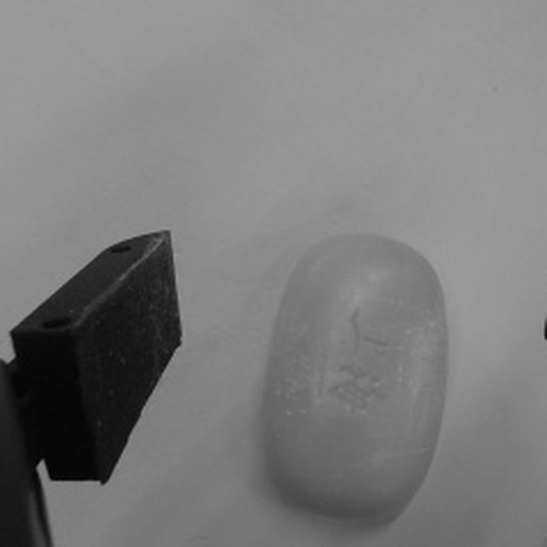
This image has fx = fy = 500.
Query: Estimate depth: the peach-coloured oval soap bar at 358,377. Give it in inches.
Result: 5.9 inches
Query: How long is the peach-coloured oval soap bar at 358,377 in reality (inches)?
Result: 3.5 inches
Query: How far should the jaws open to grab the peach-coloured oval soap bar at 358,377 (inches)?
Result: 2.2 inches
